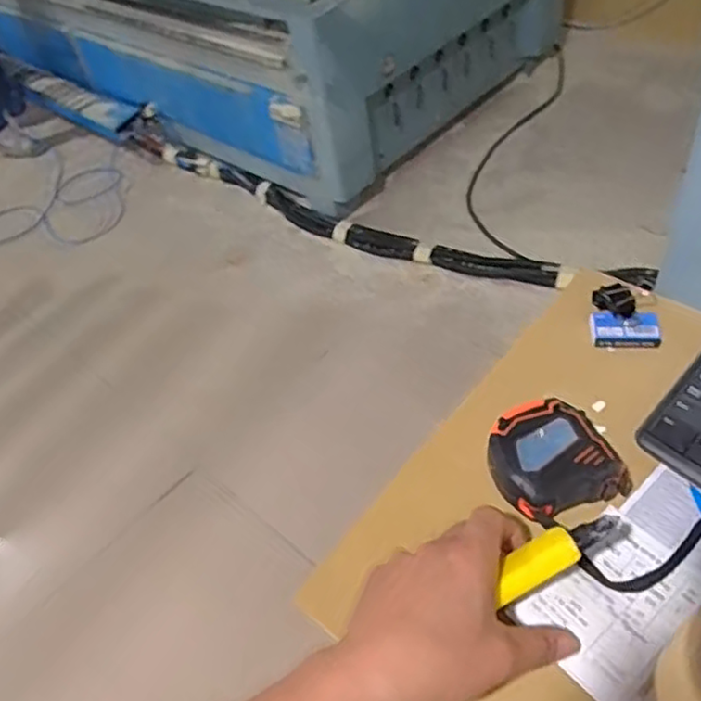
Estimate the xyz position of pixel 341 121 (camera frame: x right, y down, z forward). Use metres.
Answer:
(-0.030, -0.771, 2.259)

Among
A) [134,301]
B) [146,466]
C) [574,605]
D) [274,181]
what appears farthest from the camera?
[274,181]

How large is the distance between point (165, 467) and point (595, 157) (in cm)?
187.2

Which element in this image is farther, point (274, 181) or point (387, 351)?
point (274, 181)

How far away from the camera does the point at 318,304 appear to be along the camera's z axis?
221.6 cm

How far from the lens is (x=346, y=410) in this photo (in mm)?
1920

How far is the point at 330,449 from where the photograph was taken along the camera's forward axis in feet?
6.102

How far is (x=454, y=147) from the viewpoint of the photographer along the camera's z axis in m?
2.757

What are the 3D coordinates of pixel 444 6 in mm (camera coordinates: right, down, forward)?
(330, -1209, 2349)

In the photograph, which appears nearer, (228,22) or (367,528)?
(367,528)

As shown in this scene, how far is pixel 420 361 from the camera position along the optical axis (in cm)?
196.5

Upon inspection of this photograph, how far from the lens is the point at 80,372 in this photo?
2.230m

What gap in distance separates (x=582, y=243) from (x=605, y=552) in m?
1.955

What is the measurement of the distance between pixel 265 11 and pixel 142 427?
4.437ft

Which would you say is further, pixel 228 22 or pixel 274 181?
pixel 274 181

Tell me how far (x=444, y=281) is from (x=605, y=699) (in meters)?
1.906

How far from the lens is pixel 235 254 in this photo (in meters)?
2.432

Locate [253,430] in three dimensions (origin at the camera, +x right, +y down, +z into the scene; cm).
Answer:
(-28.5, 23.6, 197.1)

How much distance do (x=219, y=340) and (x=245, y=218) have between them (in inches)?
25.48

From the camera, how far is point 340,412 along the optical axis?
1.923 m

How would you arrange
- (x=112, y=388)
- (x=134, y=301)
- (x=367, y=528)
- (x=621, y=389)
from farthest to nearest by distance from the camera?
(x=134, y=301), (x=112, y=388), (x=621, y=389), (x=367, y=528)

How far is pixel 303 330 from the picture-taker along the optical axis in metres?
2.145

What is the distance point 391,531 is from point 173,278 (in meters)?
2.056
